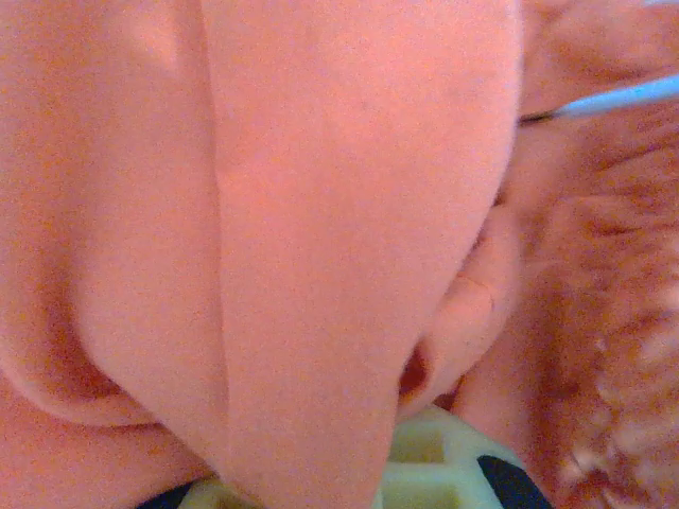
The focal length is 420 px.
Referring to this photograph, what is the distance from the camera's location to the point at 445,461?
0.063 metres

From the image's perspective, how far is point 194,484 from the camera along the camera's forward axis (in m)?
0.058

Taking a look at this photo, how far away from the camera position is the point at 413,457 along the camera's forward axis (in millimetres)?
72

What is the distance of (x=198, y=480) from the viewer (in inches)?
2.30

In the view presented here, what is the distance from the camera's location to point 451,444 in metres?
0.067

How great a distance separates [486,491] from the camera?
0.055m

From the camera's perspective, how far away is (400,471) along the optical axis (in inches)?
2.33
